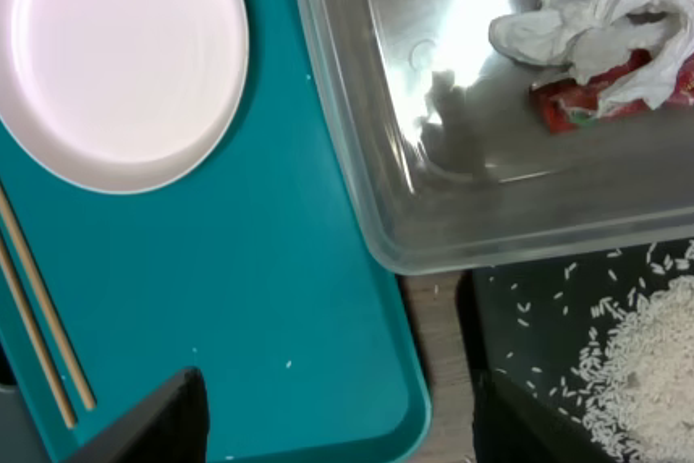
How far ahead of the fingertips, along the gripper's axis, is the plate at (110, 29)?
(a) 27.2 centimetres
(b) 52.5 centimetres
(a) 27.2 centimetres
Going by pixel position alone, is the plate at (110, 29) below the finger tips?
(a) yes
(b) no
(b) no
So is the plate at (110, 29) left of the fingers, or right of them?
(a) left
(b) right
(a) left
